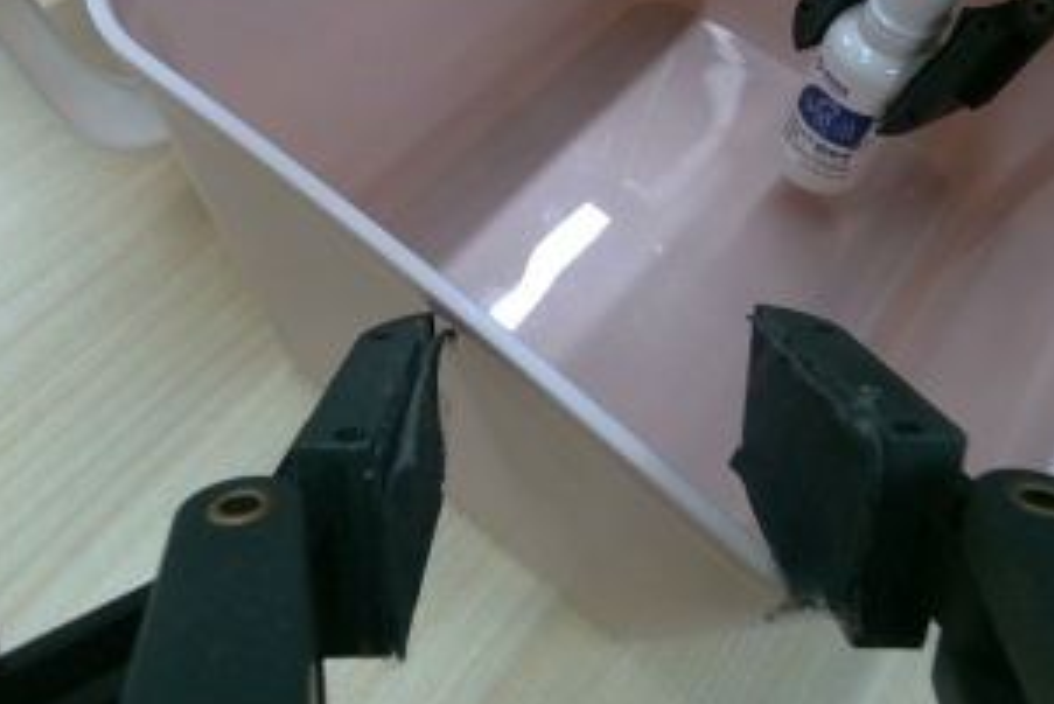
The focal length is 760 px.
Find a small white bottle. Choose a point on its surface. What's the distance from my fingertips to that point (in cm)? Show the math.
Where the fingertips would meet: pixel (600, 366), depth ~ 11.4 cm
Small white bottle: pixel (884, 33), depth ~ 18.9 cm
Forward = object depth - fingertip depth = 18.9 - 11.4 = 7.5 cm
Right of the fingertips ~ 7.7 cm
Down from the fingertips ~ -7.8 cm
Distance = sqrt(forward**2 + right**2 + down**2) = sqrt(7.5**2 + 7.7**2 + (-7.8)**2) = 13.3 cm
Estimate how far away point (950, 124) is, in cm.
26.3
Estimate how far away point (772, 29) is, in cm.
28.5
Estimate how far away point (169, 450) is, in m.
0.21
